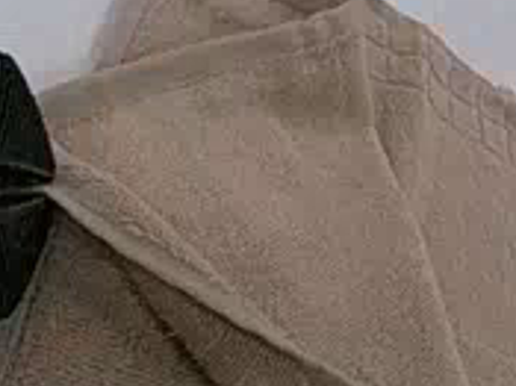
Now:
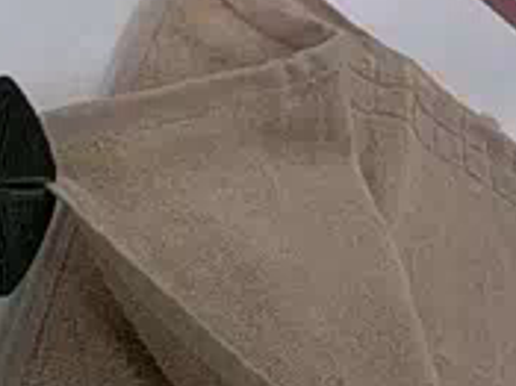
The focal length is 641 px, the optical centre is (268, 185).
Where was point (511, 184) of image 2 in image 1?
out of view
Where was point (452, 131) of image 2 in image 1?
[468, 102]
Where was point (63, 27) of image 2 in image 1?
out of view
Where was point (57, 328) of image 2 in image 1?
[45, 314]
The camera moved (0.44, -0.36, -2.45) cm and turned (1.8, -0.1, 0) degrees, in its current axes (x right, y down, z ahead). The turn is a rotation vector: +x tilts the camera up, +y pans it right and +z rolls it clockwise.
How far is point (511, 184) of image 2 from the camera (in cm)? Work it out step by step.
Same point in image 1: out of view, so can't triangulate
Depth by eye ~ 47.3 cm
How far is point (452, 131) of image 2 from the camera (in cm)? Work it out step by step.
Same point in image 1: (468, 102)
Lens distortion: small
With the camera's turn undone = (468, 102) rotated by (-1.8, 0.1, 0) degrees = (469, 122)
Disparity in x = 469 - 452 = 17 px
Pixels from centre = 469 - 268 = 201 px
Depth = (focal length * move right - pixels from centre * move ahead) / disparity = (641 * 0.44 - 201 * (-2.45)) / 17 = (282.04 - (-492.45)) / 17 = 774.49 / 17 = 45.6 cm
